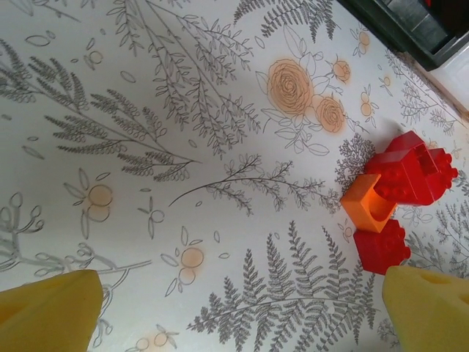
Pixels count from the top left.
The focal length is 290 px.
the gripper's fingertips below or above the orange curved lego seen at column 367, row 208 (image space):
below
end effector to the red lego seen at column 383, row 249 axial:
9.3 centimetres
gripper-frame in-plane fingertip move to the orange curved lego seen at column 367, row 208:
9.1 centimetres right; 3.7 centimetres down
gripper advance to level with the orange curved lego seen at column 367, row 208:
10.3 centimetres
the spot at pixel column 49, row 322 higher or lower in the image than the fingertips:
lower
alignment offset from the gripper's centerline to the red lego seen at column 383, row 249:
10.4 centimetres right; 6.6 centimetres down
